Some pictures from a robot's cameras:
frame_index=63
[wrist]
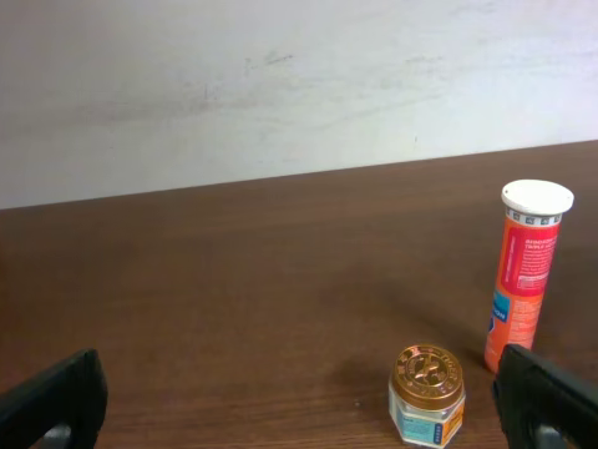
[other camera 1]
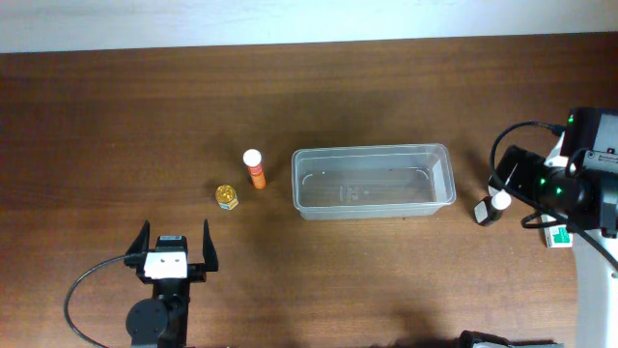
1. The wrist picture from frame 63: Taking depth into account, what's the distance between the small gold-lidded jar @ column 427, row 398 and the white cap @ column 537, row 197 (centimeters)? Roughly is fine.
12
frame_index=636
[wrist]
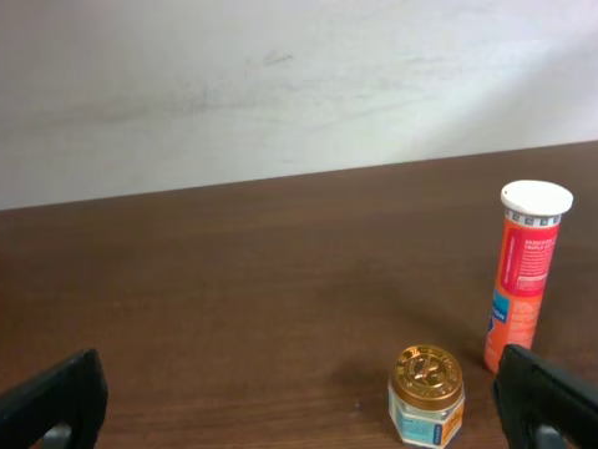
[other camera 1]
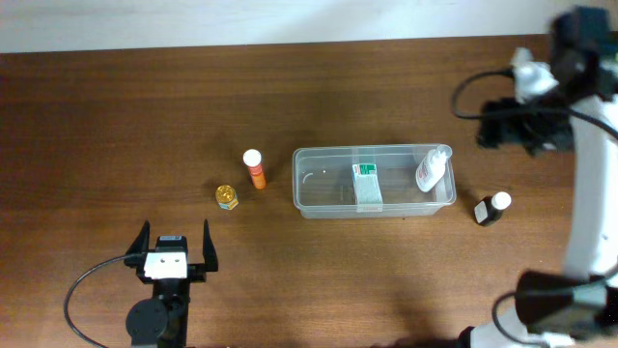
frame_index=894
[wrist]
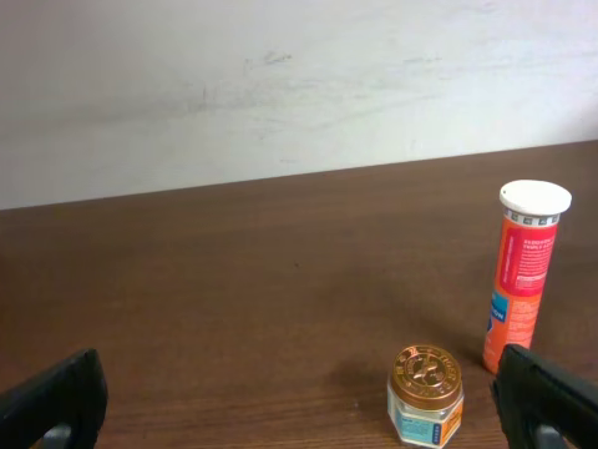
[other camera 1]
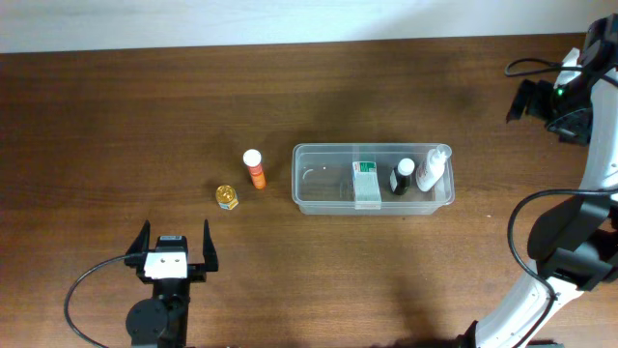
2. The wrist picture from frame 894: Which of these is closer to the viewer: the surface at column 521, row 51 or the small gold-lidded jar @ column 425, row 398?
small gold-lidded jar @ column 425, row 398
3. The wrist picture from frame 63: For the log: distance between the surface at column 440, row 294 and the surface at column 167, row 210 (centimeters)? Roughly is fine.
40
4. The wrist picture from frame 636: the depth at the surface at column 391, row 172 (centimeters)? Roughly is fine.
60
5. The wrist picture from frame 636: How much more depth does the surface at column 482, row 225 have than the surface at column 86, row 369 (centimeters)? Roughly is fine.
35
